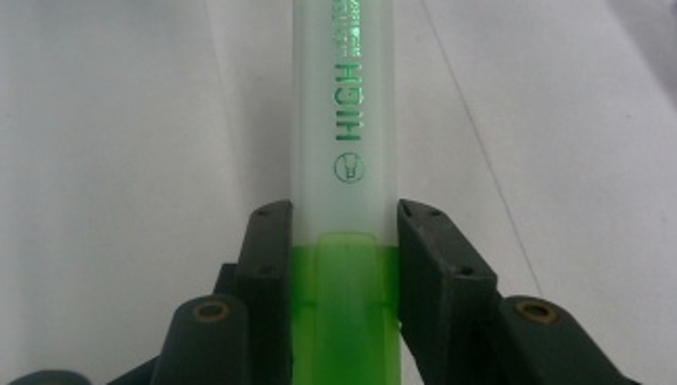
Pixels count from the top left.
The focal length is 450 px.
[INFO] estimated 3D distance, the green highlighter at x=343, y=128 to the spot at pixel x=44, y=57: 16.0 centimeters
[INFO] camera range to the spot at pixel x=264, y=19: 19.6 centimeters
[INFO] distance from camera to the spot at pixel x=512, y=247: 16.4 centimeters
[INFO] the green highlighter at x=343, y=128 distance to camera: 9.0 centimeters
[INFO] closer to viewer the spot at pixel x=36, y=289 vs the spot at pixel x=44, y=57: The spot at pixel x=36, y=289
